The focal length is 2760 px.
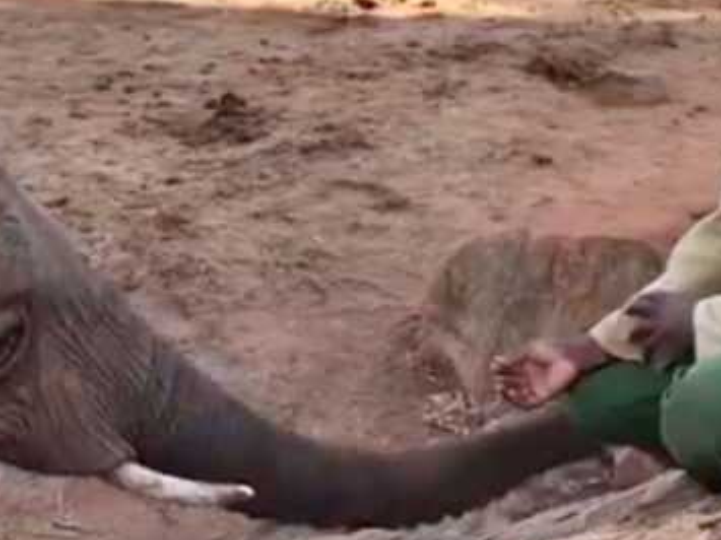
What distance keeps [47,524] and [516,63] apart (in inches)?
184

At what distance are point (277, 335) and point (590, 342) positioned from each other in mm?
2986

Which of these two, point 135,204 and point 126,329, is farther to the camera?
point 135,204

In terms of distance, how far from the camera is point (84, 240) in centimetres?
810

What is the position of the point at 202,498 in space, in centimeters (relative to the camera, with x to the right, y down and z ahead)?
(-23, 33, 404)

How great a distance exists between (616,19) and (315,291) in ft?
12.9

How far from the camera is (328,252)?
321 inches

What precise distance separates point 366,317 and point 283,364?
496mm

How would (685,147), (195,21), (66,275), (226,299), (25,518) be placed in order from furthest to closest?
1. (195,21)
2. (685,147)
3. (226,299)
4. (25,518)
5. (66,275)

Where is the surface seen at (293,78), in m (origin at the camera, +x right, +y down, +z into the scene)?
(-0.25, -0.71, 10.25)

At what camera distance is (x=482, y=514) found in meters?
5.02

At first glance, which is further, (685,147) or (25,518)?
(685,147)

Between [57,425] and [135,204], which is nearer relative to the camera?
[57,425]

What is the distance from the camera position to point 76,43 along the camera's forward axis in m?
10.9

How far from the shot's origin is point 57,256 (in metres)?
4.08

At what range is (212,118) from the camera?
956cm

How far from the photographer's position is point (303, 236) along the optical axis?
8281mm

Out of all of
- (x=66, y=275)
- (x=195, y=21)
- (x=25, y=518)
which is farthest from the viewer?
(x=195, y=21)

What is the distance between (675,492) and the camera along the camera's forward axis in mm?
4492

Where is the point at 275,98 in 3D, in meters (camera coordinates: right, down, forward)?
(-0.31, -0.62, 9.94)

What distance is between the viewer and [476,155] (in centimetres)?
908

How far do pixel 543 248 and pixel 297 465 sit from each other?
9.48 ft

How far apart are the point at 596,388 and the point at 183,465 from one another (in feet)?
2.32
